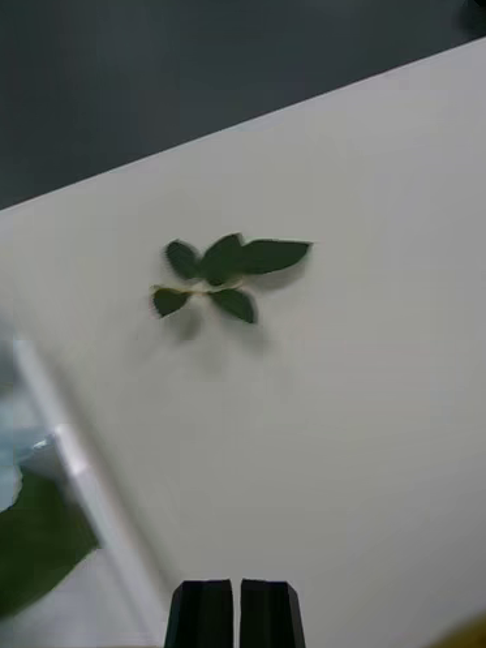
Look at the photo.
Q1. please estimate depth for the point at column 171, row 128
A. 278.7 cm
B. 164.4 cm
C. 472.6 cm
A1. B.

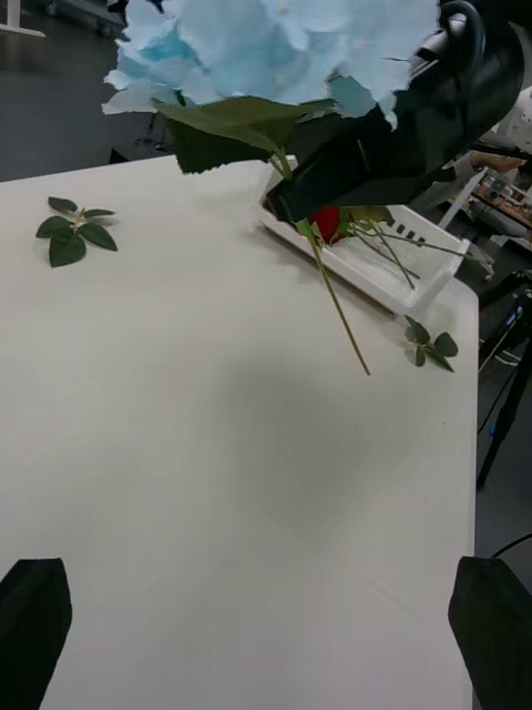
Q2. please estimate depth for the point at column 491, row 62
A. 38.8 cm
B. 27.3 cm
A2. B.

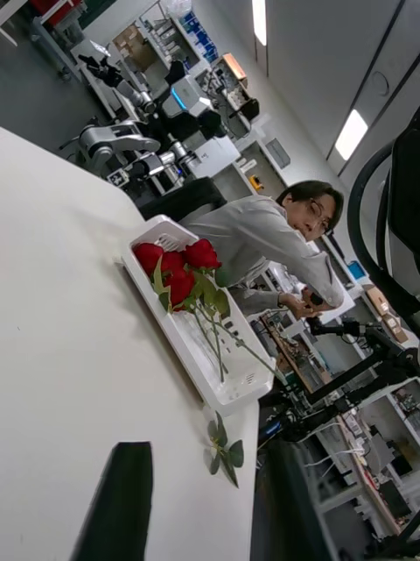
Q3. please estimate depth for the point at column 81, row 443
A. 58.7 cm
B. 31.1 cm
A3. B.

